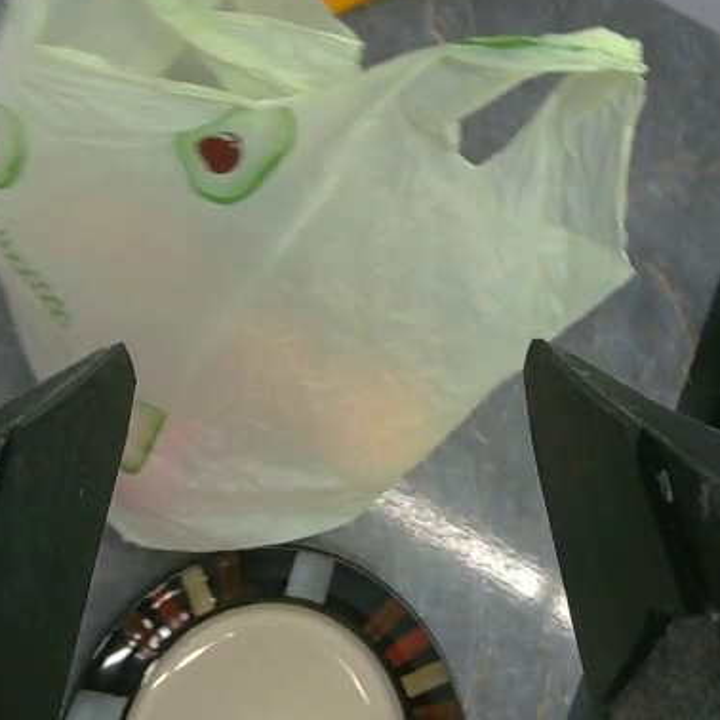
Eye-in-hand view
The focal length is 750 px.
> After mirroring the image top-to-bottom, is the bag at (229, 200) on the left or right side?
left
> To retreat from the bag at (229, 200), should a gripper at the image's centre head right or left in the picture?
right
